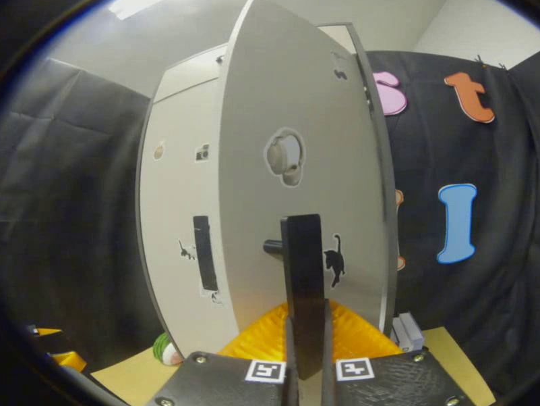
Is the gap between the camera and the point at (147, 218) smaller than 30cm?
yep
Estimate depth: the point at (357, 353). No need to be exact.
7cm
What's the depth to the point at (427, 89)? No need to be exact.
22cm
Tell me which of the point at (361, 208) and the point at (400, 169) sits nearer to the lens.
the point at (361, 208)
I'd like to know which is nearer the camera: the point at (332, 178) or the point at (441, 174).
the point at (332, 178)
